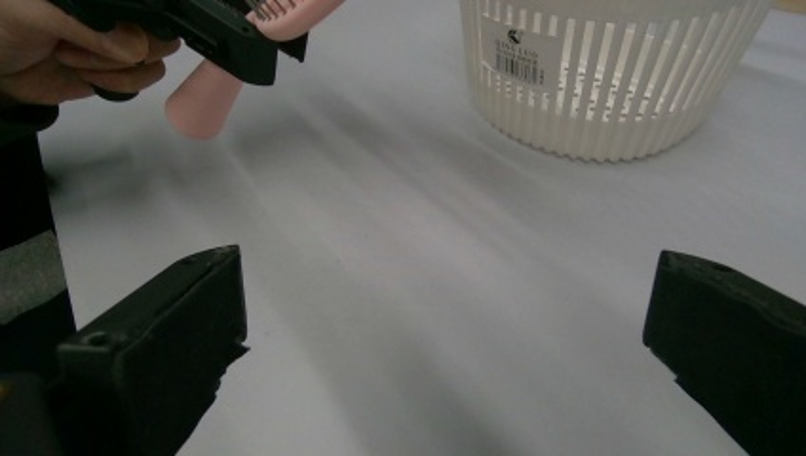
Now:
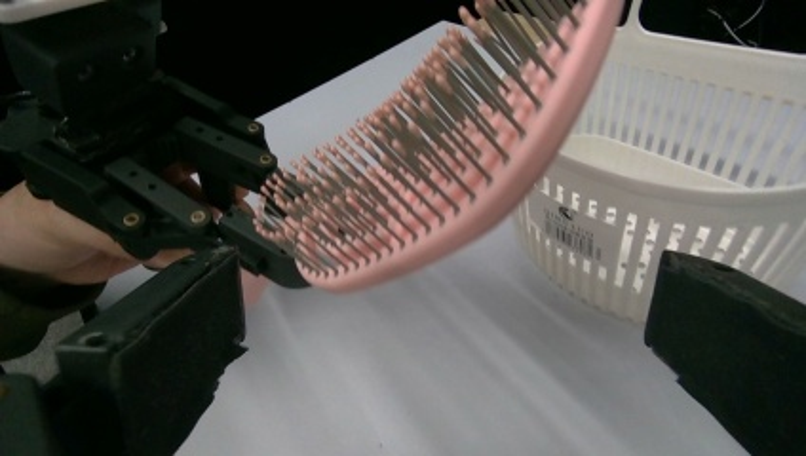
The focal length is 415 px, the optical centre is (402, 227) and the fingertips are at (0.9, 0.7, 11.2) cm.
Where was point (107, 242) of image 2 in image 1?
[59, 17]
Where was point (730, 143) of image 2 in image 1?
out of view
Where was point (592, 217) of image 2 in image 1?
[537, 33]
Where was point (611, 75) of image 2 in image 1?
out of view
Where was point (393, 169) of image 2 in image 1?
out of view
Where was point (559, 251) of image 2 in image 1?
[508, 89]
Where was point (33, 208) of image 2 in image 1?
out of view
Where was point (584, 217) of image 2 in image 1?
[530, 35]
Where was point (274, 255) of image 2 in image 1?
[236, 34]
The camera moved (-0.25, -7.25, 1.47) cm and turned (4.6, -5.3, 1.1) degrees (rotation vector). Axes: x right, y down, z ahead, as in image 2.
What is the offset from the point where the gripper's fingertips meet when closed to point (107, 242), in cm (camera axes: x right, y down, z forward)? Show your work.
In image 1: (59, 17)
Lens distortion: small
Corrected for the turn = (59, 17) rotated by (-4.6, 5.3, -1.1) degrees = (126, 75)
Disparity in y = 75 − 242 = -167 px
Pixels from centre = 75 − 227 = -152 px
Depth = (focal length × move down − pixels from centre × move ahead) / disparity = (415 × (-7.25) − (-152) × 1.47) / (-167) = (-3008.75 − (-223.44)) / (-167) = -2785.31 / (-167) = 16.7 cm
Right of the camera = (x − centre x) × depth / focal length = (107 − 402) × 16.7 / 415 = -11.9 cm
Down from the camera = (y − centre y) × depth / focal length = (242 − 227) × 16.7 / 415 = 0.6 cm
From the fingertips = (right, down, depth) − fingertips = (-11.9, 0.6, 16.7) − (0.9, 0.7, 11.2) = (-12.8, -0.1, 5.5) cm
If I closed now, would that point be between the fingertips? no
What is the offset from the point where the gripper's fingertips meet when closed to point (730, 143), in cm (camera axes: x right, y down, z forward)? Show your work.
In image 1: out of view, so can't triangulate
Depth ≈ 21.8 cm
Right of the camera ≈ 17.5 cm
Down from the camera ≈ -4.5 cm
From the fingertips = (right, down, depth) − fingertips = (17.5, -4.5, 21.8) − (0.9, 0.7, 11.2) = (16.6, -5.2, 10.6) cm
If I closed now, would that point be between the fingertips? no
